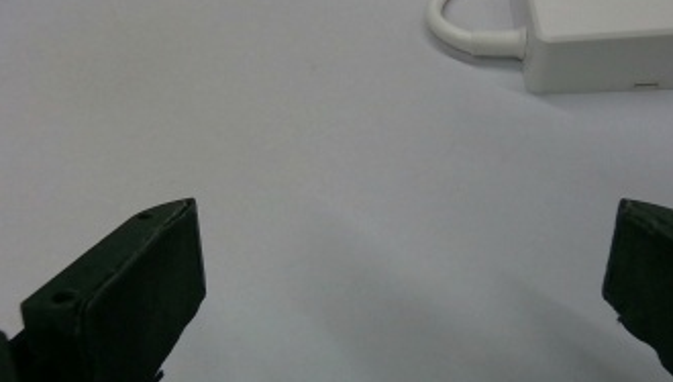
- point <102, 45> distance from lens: 25.0 centimetres
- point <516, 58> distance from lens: 17.4 centimetres
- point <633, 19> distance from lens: 14.4 centimetres
